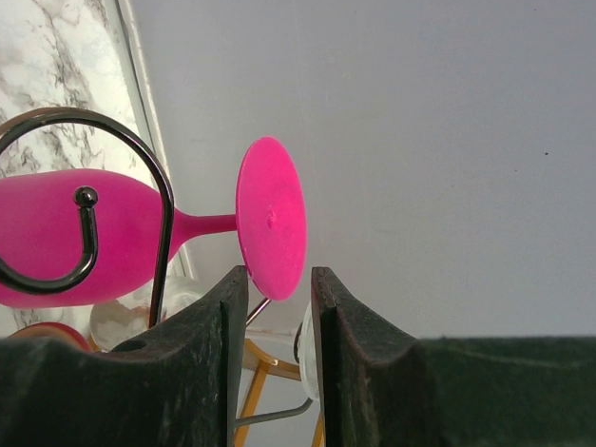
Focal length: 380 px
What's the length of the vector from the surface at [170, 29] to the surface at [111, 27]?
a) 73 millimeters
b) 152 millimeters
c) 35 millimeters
a) 73 millimeters
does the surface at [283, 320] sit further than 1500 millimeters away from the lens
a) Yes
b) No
b) No
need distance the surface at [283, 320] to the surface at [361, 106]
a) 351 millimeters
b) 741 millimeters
a) 351 millimeters
